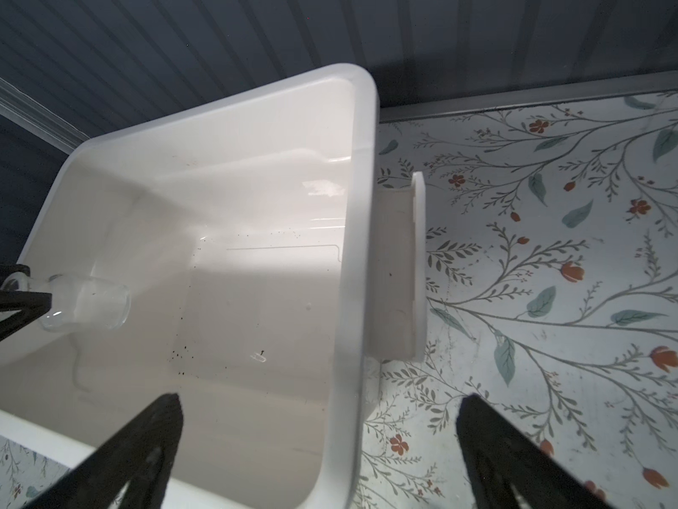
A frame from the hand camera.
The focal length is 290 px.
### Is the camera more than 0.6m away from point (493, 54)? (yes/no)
no

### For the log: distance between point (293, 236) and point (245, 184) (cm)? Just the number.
8.9

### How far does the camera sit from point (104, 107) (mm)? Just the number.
531

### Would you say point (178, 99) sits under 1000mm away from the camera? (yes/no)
yes

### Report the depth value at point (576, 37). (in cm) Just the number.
29.0

